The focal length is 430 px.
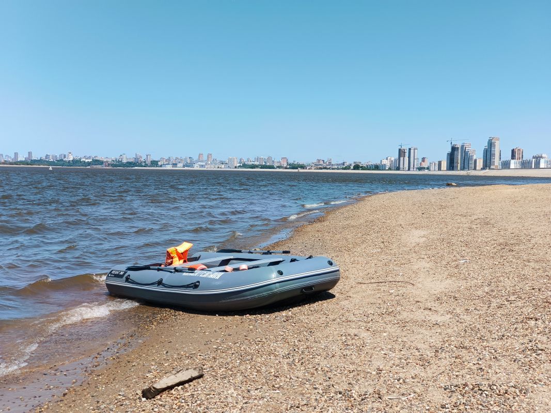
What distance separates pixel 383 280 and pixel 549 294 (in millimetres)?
2542

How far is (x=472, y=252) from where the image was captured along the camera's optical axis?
8727 millimetres

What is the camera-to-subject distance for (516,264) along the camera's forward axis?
7434mm

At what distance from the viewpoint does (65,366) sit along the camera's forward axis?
192 inches

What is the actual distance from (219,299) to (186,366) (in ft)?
6.18

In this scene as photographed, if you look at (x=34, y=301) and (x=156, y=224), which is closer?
(x=34, y=301)

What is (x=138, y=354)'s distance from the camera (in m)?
5.09

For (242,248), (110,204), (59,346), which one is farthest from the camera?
(110,204)

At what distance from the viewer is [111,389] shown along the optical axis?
13.7 ft

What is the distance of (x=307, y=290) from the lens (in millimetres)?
6477

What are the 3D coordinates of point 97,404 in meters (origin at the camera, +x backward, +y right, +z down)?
(-3.86, -1.61, 1.79)

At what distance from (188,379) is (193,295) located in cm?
264

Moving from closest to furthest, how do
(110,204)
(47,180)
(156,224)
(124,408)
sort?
(124,408), (156,224), (110,204), (47,180)

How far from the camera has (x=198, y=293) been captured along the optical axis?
6570 mm

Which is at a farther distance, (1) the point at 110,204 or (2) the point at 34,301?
(1) the point at 110,204

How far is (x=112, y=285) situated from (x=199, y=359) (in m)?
3.75

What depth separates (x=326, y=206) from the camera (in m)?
24.7

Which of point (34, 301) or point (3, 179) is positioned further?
point (3, 179)

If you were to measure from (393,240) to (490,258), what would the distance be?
131 inches

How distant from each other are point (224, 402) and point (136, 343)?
7.63ft

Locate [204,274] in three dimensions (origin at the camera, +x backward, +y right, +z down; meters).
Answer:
(-6.86, -1.14, 1.10)

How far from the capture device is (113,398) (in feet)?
13.0

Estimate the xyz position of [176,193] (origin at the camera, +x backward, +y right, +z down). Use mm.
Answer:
(-34875, -8036, -1073)
